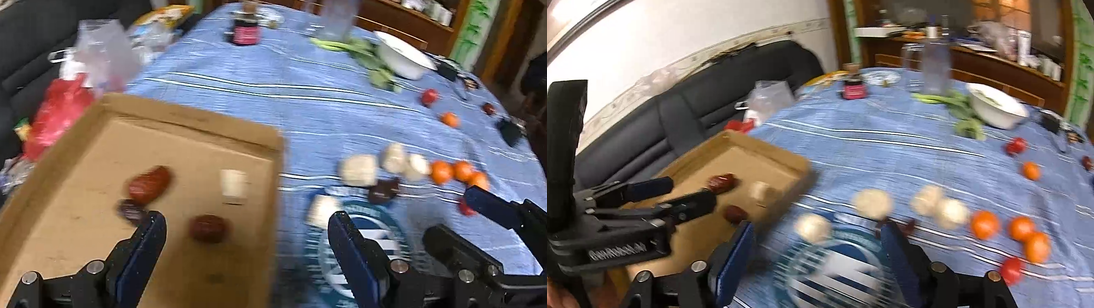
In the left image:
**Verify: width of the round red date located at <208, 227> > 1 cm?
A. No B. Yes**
B. Yes

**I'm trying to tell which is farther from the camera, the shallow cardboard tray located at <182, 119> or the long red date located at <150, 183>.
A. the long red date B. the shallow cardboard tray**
B. the shallow cardboard tray

